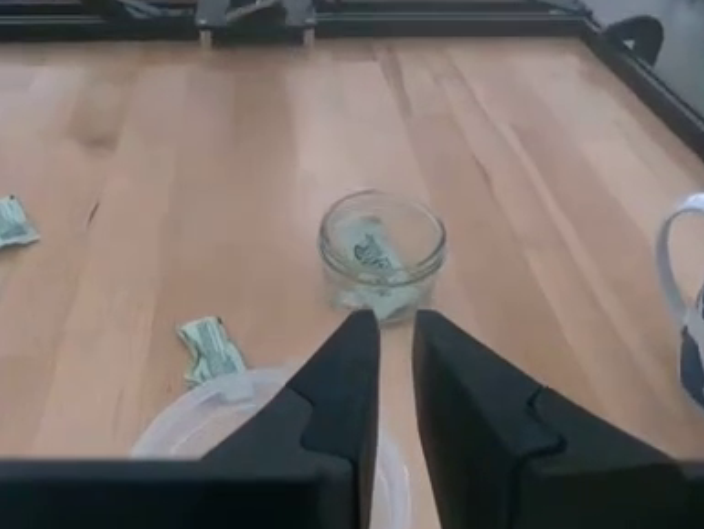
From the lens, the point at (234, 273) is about 375 millimeters away.
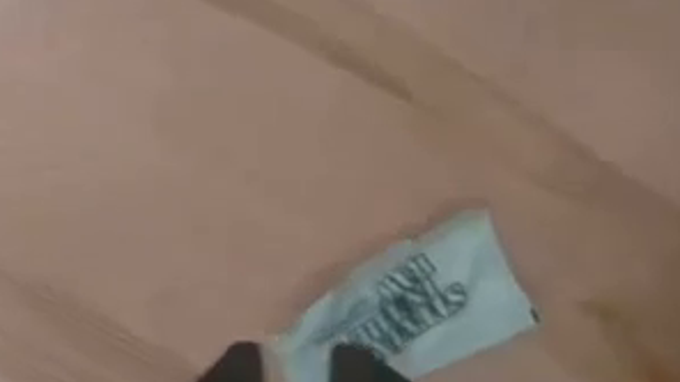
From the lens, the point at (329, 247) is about 187 millimeters away.
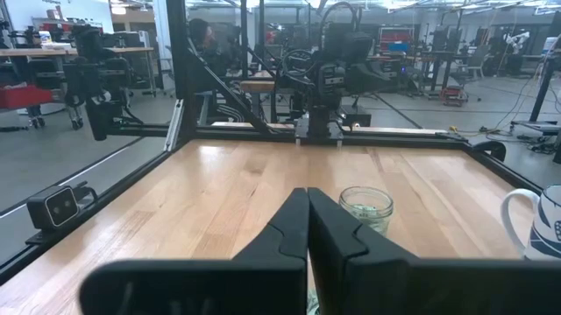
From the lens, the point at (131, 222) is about 417 millimeters away.
